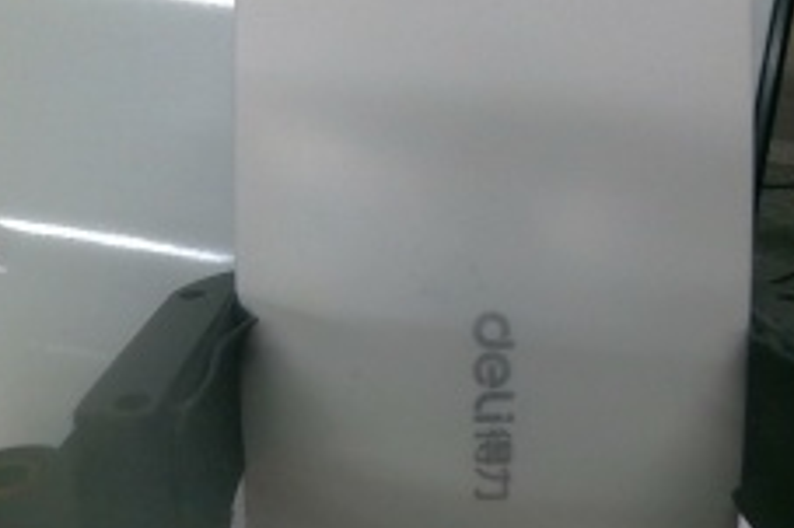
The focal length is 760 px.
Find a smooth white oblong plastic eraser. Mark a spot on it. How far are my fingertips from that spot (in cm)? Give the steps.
Where the fingertips would meet: at (471, 320), depth ≈ 11.2 cm
Smooth white oblong plastic eraser: at (498, 50), depth ≈ 8.7 cm
Forward = object depth − fingertip depth = 8.7 − 11.2 = -2.5 cm
Right of the fingertips ≈ 0.1 cm
Down from the fingertips ≈ -3.2 cm
Straight-line distance = √(forward² + right² + down²) = √((-2.5)² + 0.1² + (-3.2)²) = 4.1 cm
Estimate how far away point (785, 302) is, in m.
0.088
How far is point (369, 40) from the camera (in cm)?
8.8
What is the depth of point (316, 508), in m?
0.090
